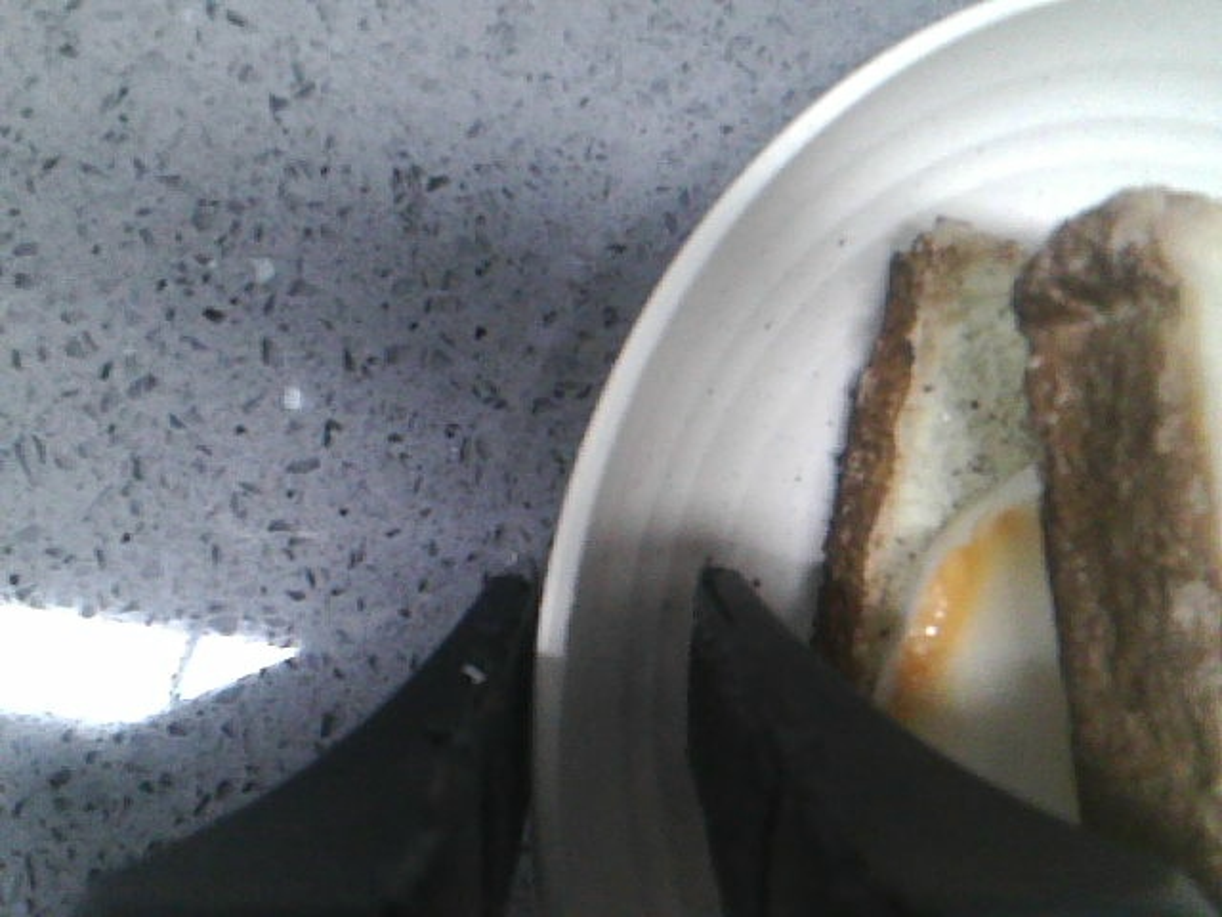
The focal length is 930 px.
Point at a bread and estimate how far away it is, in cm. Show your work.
Location: (940, 434)
Edges: (849, 443), (1008, 477)
Size in the image = sqrt((1008 - 849)^2 + (477 - 443)^2) = 163 px
Actual size: about 2.1 cm
Distance = focal length * actual size / size in the image = 930 * 2.1 / 163 = 12.0 cm
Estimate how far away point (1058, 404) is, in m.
0.098
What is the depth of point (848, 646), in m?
0.118
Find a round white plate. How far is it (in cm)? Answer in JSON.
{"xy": [1024, 109], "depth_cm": 13.1}
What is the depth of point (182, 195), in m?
0.123
